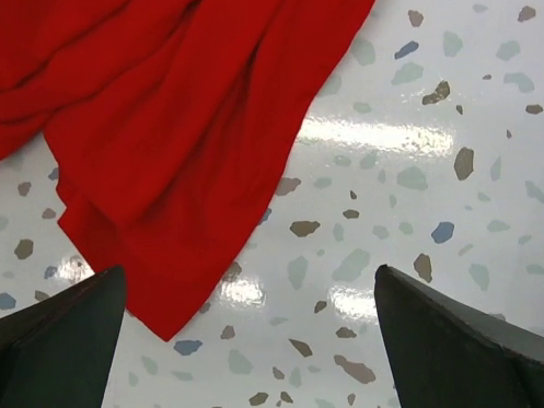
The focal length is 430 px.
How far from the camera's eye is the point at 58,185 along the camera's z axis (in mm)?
283

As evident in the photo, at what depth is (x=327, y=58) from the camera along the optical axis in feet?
0.908

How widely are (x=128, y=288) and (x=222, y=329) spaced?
6.9 centimetres

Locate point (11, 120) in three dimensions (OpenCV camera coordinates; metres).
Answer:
(-0.164, -0.053, 0.265)

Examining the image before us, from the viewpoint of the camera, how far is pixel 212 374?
290mm

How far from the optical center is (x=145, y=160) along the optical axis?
0.906 feet

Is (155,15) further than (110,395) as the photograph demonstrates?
No

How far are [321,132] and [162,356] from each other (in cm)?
18.5

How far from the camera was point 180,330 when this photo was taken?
0.288 metres

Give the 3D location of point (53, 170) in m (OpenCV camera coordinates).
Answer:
(-0.149, -0.023, 0.286)

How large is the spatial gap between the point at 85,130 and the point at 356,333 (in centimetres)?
21.8

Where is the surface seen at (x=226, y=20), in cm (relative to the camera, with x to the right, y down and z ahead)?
(-2.8, -11.3, 26.8)

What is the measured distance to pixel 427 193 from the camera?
281 millimetres

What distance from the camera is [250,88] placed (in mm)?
276

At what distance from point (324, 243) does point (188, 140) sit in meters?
0.109

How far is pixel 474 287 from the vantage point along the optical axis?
283 mm

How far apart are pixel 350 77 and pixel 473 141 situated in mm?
88

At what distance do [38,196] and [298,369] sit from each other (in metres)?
0.213

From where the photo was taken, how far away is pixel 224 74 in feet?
0.868

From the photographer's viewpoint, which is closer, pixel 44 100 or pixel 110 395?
pixel 44 100
